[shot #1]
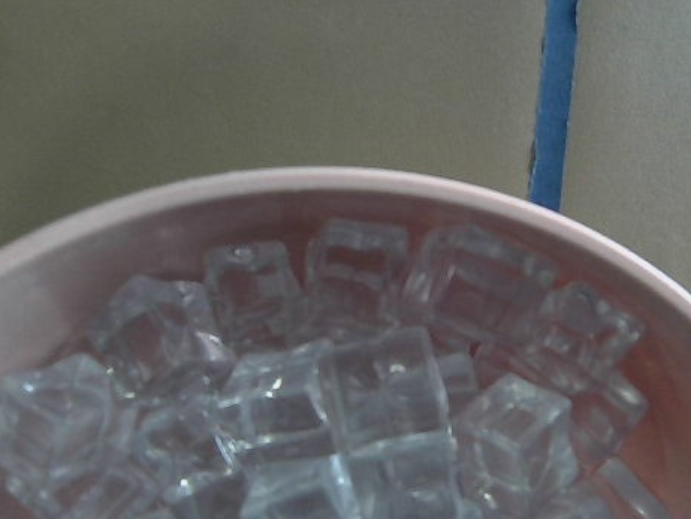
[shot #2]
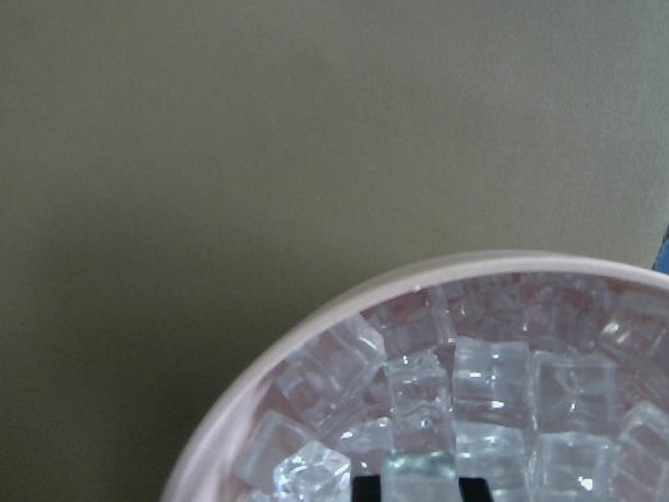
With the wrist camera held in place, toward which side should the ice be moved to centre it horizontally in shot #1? Left
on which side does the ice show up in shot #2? Right
